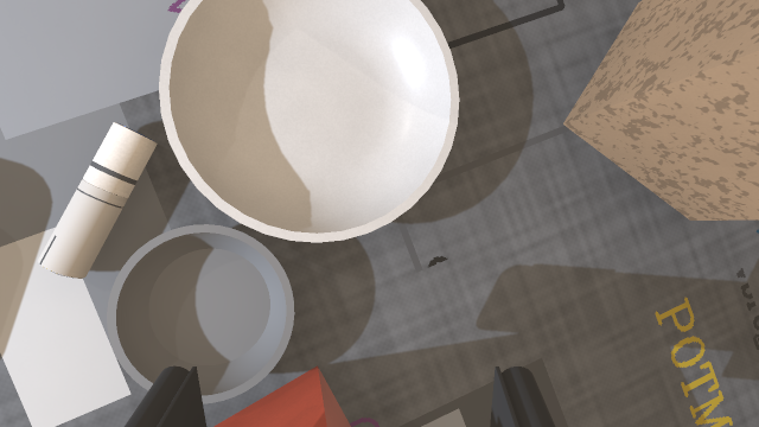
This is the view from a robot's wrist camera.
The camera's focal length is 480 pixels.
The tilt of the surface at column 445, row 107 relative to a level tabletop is 60 degrees.
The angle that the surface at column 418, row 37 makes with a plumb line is 35 degrees.
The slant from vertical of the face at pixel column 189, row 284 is 90 degrees.
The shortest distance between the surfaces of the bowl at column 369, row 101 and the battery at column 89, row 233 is 0.4 inches.
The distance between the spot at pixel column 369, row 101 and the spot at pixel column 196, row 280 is 3.4 inches.
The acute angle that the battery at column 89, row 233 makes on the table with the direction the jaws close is 64 degrees.
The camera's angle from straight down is 10 degrees.
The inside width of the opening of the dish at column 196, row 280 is 2.0 inches.
